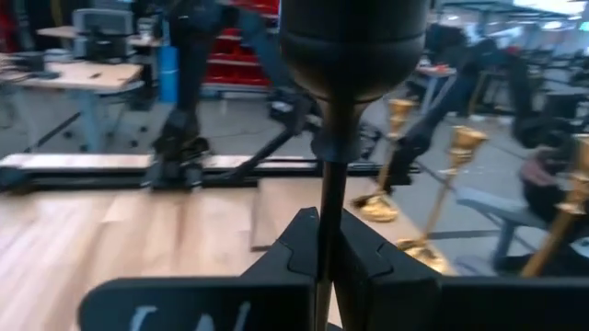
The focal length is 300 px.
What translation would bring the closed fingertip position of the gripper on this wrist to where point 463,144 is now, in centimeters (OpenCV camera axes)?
(14.6, -4.1, 16.9)

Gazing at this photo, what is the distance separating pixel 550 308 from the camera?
3.6 centimetres

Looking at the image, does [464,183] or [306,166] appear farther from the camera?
[464,183]

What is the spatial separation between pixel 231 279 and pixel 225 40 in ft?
15.365

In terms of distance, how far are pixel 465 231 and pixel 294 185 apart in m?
2.167

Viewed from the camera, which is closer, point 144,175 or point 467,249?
point 144,175

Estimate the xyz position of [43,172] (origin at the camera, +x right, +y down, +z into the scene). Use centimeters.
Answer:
(-56.4, 0.9, 65.6)

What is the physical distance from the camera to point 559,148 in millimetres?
655

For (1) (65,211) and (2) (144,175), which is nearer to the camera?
(1) (65,211)

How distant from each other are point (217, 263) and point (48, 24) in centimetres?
494.6

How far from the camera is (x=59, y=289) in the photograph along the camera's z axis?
42.2cm

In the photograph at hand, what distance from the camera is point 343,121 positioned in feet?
0.242

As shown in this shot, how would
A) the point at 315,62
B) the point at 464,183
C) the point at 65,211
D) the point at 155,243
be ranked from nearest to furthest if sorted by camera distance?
1. the point at 315,62
2. the point at 155,243
3. the point at 65,211
4. the point at 464,183

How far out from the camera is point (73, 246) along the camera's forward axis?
0.495 meters

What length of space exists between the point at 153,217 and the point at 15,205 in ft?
0.851

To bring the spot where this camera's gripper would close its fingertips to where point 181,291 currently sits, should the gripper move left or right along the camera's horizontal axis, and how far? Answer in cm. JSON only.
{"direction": "left", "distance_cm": 2.4}

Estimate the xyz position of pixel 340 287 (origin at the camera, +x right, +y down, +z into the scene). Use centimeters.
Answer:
(1.2, 3.4, 8.4)

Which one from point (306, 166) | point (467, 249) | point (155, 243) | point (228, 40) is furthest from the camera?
point (228, 40)

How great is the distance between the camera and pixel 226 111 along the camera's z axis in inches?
164.04

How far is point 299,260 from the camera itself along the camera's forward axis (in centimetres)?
6.5

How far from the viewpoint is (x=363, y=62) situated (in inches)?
2.55

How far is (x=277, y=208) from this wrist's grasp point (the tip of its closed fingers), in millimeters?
310

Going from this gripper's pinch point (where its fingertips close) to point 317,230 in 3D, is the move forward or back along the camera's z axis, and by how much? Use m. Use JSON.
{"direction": "back", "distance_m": 0.026}

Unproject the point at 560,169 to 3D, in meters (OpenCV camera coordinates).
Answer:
(0.596, 0.003, 0.665)

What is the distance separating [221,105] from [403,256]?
4.585 metres

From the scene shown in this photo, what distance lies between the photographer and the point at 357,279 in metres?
0.069
